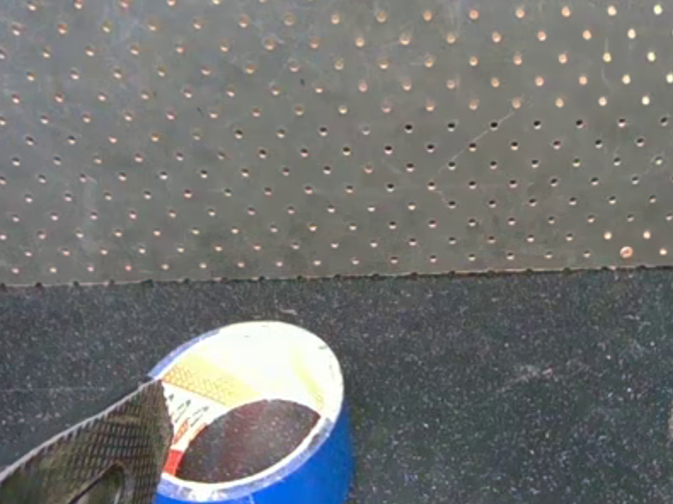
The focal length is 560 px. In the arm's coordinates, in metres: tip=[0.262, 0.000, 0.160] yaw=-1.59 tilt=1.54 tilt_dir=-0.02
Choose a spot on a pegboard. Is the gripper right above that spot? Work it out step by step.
Pegboard: at (210, 91)
Where the gripper would land: below the picture
Error right in the picture ≈ -0.131 m
Error up in the picture ≈ 0.252 m
Picture right, in the arm's axes = (cos(yaw), sin(yaw)) = (cos(-1.59), sin(-1.59)) = (-0.019, -1.000)
Picture up, in the arm's axes = (-sin(yaw), cos(yaw)) = (1.000, -0.019)
Move = error right × picture right + error up × picture up = -0.131 × (-0.019, -1.000) + 0.252 × (1.000, -0.019) = (0.254, 0.126) m
New position = tip + move = (0.262, 0.000) + (0.254, 0.126) = (0.516, 0.126) m
Length of the move = √(0.254² + 0.126²) = 0.284 m
Lined up (within 0.02 m)? 0.284 ≥ 0.02, so no
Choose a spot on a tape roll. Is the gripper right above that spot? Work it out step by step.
Tape roll: at (256, 363)
Where the gripper would land: below the picture
Error right in the picture ≈ -0.091 m
Error up in the picture ≈ 0.135 m
Picture right, in the arm's axes = (cos(yaw), sin(yaw)) = (cos(-1.59), sin(-1.59)) = (-0.019, -1.000)
Picture up, in the arm's axes = (-sin(yaw), cos(yaw)) = (1.000, -0.019)
Move = error right × picture right + error up × picture up = -0.091 × (-0.019, -1.000) + 0.135 × (1.000, -0.019) = (0.137, 0.088) m
New position = tip + move = (0.262, 0.000) + (0.137, 0.088) = (0.399, 0.088) m
Length of the move = √(0.137² + 0.088²) = 0.163 m
Lined up (within 0.02 m)? 0.163 ≥ 0.02, so no
